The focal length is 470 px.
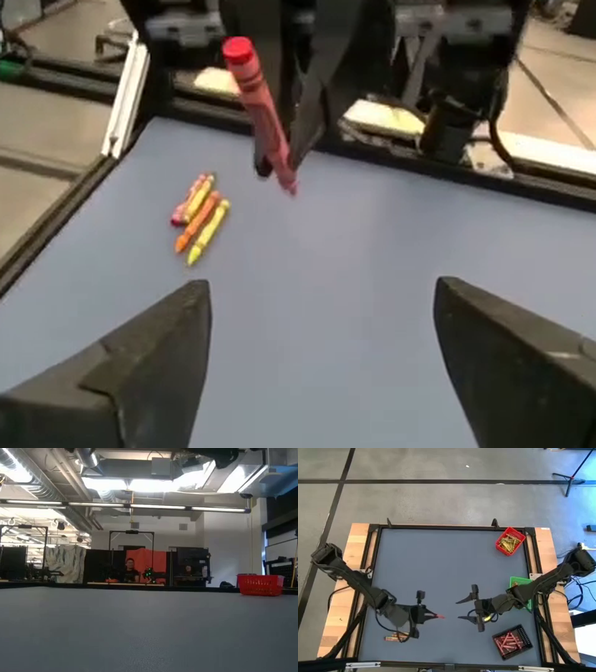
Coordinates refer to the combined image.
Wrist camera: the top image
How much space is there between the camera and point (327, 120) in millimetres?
182

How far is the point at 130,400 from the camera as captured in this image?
2.41 inches

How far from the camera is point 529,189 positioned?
0.577m

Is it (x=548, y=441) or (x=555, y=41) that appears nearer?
(x=548, y=441)

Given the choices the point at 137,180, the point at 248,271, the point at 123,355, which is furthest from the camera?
the point at 137,180

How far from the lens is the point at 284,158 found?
0.161 m

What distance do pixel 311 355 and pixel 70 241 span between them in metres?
0.218

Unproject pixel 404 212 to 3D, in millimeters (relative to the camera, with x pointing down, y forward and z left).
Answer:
(-12, 509, -112)

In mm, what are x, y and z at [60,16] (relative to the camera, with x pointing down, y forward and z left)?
(-1376, 3056, 1581)

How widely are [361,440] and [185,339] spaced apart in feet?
0.817

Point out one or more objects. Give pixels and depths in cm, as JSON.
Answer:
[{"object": "loose crayons", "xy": [201, 215], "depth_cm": 43.0}, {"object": "held crayon", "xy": [260, 113], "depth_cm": 13.4}]

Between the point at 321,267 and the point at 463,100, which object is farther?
the point at 463,100

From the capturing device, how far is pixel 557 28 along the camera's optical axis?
5052 millimetres

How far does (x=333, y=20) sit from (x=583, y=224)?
0.493 meters

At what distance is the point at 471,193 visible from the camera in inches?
22.25

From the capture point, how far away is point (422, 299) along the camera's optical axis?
1.335 ft

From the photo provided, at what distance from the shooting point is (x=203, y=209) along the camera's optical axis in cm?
43.8

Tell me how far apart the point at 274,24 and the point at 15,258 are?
0.290 metres
